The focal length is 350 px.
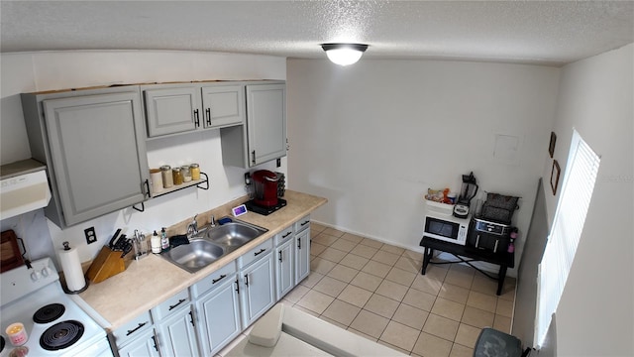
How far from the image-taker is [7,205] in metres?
1.77

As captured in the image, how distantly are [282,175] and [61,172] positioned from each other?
7.01 ft

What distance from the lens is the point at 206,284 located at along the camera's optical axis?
8.78ft

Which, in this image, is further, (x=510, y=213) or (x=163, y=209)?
(x=510, y=213)

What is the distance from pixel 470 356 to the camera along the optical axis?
303 cm

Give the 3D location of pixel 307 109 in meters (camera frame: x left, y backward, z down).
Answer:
(0.13, -4.97, -0.97)

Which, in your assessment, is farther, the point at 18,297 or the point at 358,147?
the point at 358,147

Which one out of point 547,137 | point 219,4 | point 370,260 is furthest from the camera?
point 370,260

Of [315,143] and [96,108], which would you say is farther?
[315,143]

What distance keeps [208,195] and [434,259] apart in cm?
287

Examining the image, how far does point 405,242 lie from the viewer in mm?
4758

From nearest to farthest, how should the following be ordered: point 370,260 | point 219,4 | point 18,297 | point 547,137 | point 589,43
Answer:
point 219,4, point 589,43, point 18,297, point 547,137, point 370,260

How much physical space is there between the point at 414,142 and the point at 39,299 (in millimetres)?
3799

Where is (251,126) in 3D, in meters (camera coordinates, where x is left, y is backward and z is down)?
(0.61, -3.25, -0.48)

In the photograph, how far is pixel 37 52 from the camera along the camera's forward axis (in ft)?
6.67

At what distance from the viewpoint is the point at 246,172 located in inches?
148

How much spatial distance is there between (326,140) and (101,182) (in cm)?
316

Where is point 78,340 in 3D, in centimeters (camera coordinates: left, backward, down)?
(130, -193, 88)

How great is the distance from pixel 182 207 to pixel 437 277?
116 inches

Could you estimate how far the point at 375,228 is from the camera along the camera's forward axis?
495 cm

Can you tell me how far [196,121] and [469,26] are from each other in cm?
233

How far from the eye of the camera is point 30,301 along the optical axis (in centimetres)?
217

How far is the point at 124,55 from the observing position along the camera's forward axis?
8.02 feet
